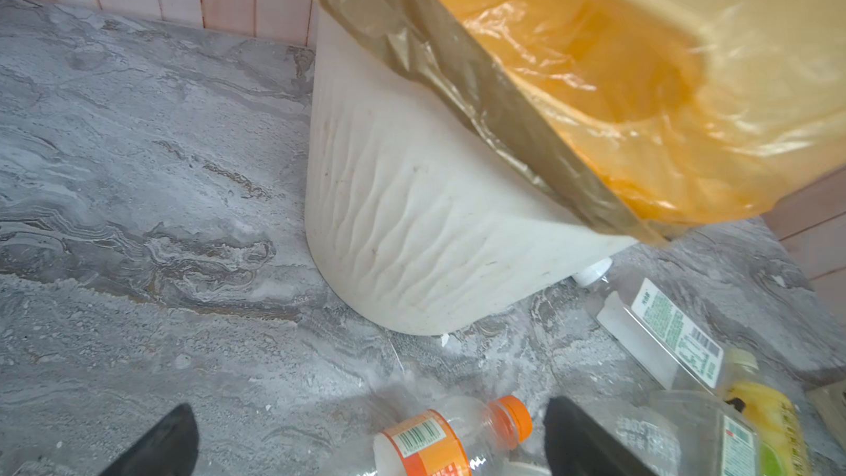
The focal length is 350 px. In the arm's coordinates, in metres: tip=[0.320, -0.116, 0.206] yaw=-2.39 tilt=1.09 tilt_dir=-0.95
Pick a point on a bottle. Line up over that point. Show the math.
Bottle: at (410, 474)
Where the gripper would land: (298, 461)
Offset right in the picture ≈ 0.062 m
Offset up in the picture ≈ -0.009 m
Picture right, in the arm's axes = (cos(yaw), sin(yaw)) = (cos(-2.39), sin(-2.39)) = (-0.731, -0.683)
Picture up, in the arm's axes = (-sin(yaw), cos(yaw)) = (0.683, -0.731)
Move = offset right × picture right + offset up × picture up = 0.062 × (-0.731, -0.683) + (-0.009) × (0.683, -0.731) = (-0.051, -0.036) m
Target = tip + move = (0.320, -0.116) + (-0.051, -0.036) = (0.269, -0.152) m
Distance to move = √((-0.051)² + (-0.036)²) = 0.062 m
Lined up before the move (within 0.02 m)? 0.062 ≥ 0.02, so no
